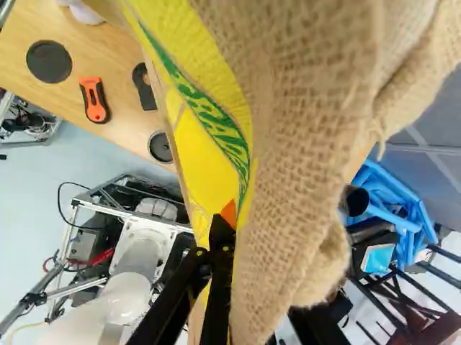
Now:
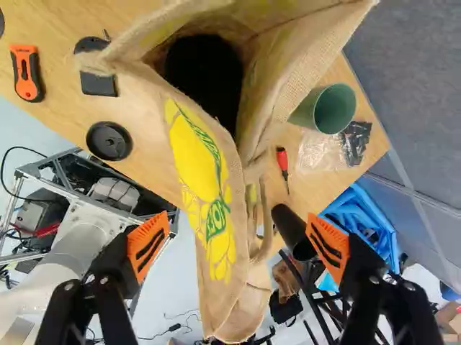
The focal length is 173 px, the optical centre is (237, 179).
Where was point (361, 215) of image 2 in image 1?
[384, 190]
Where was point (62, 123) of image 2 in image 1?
[126, 138]
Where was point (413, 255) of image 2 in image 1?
[447, 221]
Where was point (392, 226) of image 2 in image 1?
[416, 194]
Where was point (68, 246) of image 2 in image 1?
[133, 258]
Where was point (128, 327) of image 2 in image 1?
on the gripper
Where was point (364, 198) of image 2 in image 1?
[380, 173]
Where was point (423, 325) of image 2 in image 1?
on the gripper
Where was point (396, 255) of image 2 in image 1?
[429, 224]
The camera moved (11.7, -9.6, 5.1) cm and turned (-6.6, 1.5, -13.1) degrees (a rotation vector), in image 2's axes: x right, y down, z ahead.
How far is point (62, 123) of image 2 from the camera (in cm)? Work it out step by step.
In image 1: (126, 138)
Lens distortion: too large to triangulate
Depth by eye: about 35.8 cm
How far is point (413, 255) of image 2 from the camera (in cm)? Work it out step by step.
In image 1: (447, 221)
Lens distortion: too large to triangulate
Depth by eye: about 170.0 cm
